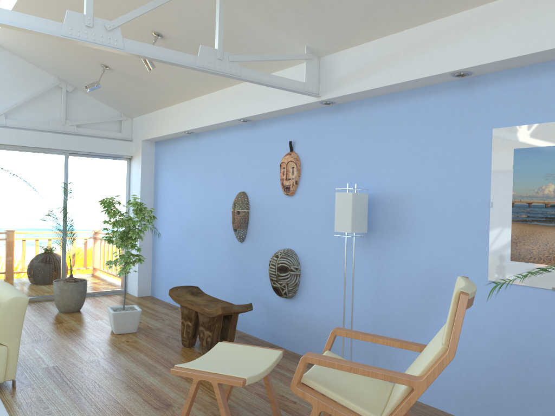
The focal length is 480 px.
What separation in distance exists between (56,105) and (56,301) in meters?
2.60

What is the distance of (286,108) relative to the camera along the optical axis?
14.0 ft

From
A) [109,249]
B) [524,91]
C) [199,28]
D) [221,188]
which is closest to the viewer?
[524,91]

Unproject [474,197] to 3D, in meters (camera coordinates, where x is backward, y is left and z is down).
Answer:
(-3.06, -1.25, -0.07)

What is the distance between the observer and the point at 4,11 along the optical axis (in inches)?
98.7

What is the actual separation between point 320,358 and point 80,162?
538 cm

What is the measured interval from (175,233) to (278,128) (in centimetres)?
239

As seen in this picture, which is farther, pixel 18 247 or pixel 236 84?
pixel 18 247

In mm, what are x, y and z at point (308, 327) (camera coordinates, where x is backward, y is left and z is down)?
(-4257, -271, 1058)

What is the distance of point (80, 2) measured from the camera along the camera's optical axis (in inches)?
170

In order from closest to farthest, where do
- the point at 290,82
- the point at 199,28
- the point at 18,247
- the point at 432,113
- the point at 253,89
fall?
1. the point at 432,113
2. the point at 290,82
3. the point at 199,28
4. the point at 253,89
5. the point at 18,247

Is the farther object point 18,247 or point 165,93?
point 18,247

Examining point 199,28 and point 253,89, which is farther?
point 253,89

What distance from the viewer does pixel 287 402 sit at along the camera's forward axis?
3.26 m

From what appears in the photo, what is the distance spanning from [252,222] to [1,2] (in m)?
3.75

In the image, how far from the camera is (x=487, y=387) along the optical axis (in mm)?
2964

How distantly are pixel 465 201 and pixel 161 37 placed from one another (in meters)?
3.04

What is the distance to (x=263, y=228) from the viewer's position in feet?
15.7

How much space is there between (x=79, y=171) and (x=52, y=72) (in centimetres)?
132

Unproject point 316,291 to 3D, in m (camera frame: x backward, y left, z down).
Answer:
(-4.18, -0.34, 0.73)

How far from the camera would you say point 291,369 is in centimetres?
394

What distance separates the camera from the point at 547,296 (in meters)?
2.70

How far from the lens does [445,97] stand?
3.24m
